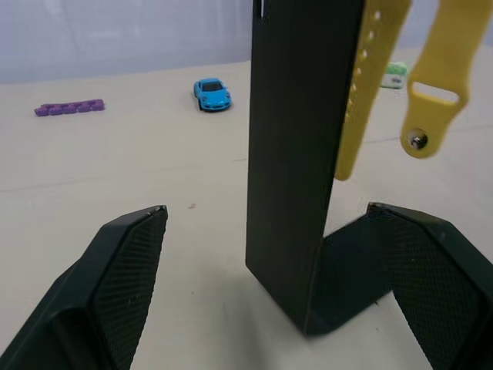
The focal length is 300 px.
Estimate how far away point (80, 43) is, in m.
0.719
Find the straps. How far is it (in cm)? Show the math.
Pixel: (435, 62)
Opposite edges: (412, 67), (469, 83)
Size in the image = √((469 − 412)² + (83 − 67)²) = 59 px
Physical size ≈ 2.4 cm
Depth = focal length × physical size / size in the image = 300 × 2.4 / 59 = 12.2 cm
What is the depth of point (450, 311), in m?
0.064
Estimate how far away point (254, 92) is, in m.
0.117
